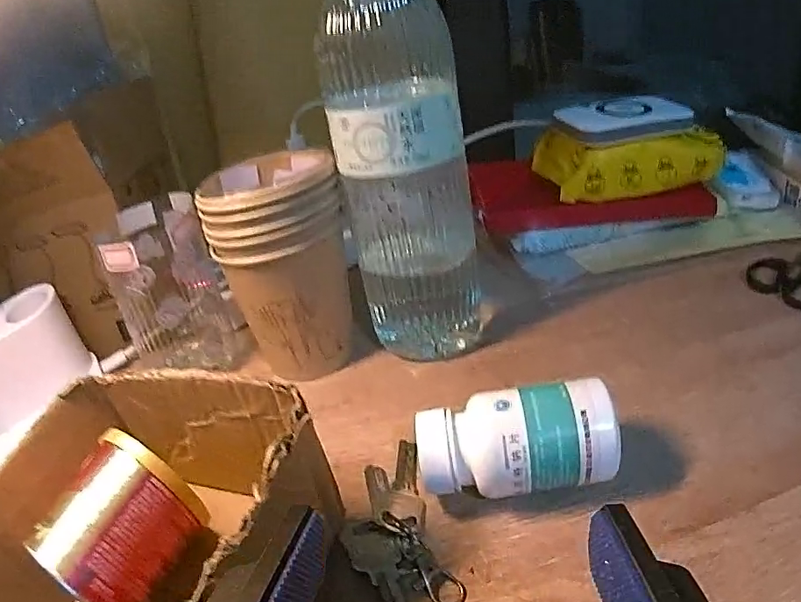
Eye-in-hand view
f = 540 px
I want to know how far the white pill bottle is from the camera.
0.194 m
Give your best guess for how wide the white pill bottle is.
0.040 m
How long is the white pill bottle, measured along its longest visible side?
0.075 m
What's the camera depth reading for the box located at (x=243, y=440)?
0.203 m
